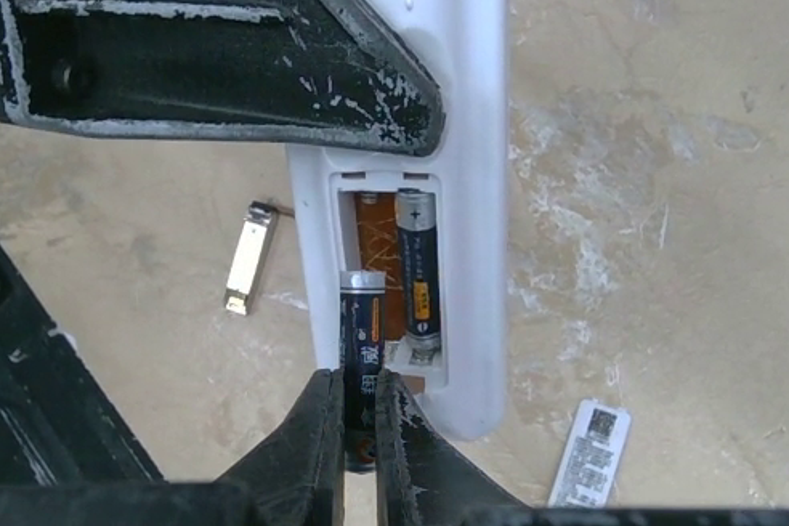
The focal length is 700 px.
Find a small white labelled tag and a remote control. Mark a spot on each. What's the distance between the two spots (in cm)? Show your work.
Small white labelled tag: at (590, 453), depth ~ 31.9 cm
Remote control: at (465, 50), depth ~ 13.2 cm
Gap across the image ~ 15.1 cm
Depth gap = 31.9 - 13.2 = 18.7 cm
Total distance = sqrt(gap across the image**2 + depth gap**2) = sqrt(15.1**2 + 18.7**2) = 24.0 cm
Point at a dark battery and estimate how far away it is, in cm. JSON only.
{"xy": [361, 353], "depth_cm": 14.0}
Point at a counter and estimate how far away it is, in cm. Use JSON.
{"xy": [722, 193], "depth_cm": 31.6}
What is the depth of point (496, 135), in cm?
14.0
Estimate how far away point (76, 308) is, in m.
0.397
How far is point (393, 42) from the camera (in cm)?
12.5
